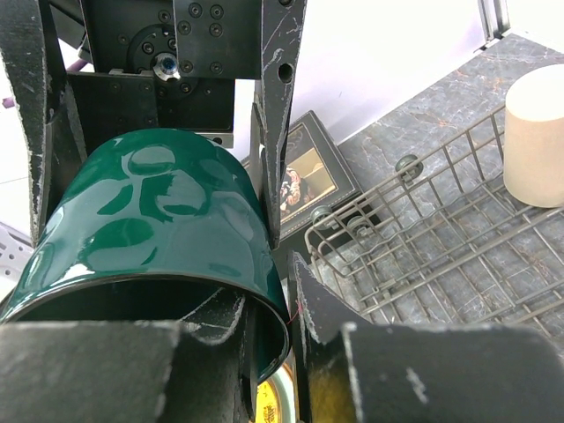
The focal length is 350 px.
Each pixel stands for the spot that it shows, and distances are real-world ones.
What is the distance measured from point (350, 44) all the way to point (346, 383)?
0.651 meters

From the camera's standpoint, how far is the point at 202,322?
76 millimetres

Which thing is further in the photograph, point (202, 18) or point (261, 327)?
point (202, 18)

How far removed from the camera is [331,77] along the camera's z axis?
0.635m

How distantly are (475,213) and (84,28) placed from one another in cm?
42.8

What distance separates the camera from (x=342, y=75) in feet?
2.081

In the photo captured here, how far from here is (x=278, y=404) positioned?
1.273ft

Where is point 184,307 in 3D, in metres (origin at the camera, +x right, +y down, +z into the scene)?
(-0.043, 0.043, 0.155)

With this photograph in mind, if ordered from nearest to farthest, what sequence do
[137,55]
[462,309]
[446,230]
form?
[137,55] < [462,309] < [446,230]

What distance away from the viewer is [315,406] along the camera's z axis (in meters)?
0.064

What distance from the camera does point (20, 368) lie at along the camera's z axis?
0.104 ft

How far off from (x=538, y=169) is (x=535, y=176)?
12mm

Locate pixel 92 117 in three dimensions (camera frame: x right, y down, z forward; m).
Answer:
(-0.098, -0.049, 0.178)

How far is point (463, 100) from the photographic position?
0.536m

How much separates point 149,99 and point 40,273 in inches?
4.67

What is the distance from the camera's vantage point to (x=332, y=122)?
2.286 ft

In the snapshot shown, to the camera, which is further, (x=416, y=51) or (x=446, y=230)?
(x=416, y=51)
